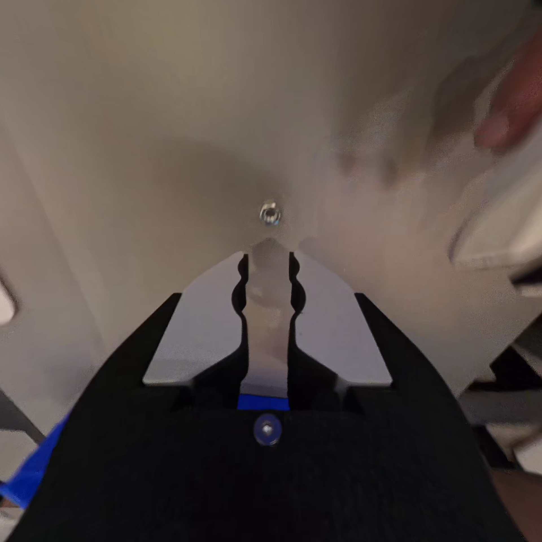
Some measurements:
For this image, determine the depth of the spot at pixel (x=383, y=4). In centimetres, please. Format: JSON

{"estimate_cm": 10.6}

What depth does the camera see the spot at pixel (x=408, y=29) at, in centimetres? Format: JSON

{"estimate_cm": 11.1}

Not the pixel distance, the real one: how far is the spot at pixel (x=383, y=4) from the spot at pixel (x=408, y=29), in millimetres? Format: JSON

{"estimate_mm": 17}

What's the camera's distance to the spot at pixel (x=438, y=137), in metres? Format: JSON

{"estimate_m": 0.136}

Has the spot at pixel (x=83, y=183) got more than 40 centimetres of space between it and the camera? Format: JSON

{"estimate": false}

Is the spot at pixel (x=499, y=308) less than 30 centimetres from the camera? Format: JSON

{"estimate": true}

